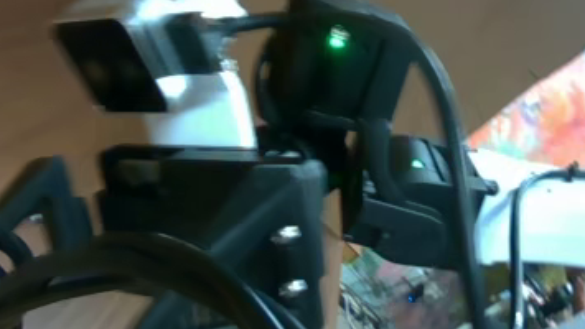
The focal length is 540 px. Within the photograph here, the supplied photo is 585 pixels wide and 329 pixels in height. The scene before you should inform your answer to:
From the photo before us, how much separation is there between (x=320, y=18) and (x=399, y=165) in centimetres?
9.4

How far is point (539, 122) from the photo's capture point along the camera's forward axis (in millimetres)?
2382

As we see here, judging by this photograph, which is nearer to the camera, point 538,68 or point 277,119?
point 277,119

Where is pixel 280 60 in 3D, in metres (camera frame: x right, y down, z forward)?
(-0.005, -0.052, 0.275)

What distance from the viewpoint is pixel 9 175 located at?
0.50m

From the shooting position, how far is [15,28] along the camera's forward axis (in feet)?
2.15

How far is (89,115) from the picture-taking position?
0.65 metres

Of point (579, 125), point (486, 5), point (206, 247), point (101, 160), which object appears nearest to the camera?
point (206, 247)

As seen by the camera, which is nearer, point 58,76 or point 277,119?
point 277,119

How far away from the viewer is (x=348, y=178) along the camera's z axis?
0.30 m

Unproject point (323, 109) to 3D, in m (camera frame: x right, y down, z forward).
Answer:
(0.017, -0.028, 0.280)

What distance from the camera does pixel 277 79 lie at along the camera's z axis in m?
0.28

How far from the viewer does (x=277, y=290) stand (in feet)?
0.63

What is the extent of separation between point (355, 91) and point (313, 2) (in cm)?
4.8

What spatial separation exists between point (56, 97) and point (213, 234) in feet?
1.73

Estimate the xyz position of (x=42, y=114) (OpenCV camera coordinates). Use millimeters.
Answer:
(-260, -51, 589)

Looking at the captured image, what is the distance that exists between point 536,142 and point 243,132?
8.095ft

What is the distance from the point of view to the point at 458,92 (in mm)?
846

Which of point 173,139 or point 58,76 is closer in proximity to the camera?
point 173,139

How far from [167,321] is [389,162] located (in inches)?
7.17

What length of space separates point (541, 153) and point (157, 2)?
99.81 inches

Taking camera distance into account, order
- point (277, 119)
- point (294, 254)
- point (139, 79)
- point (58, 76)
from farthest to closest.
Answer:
point (58, 76) → point (277, 119) → point (139, 79) → point (294, 254)

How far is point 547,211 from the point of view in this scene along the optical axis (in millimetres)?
301
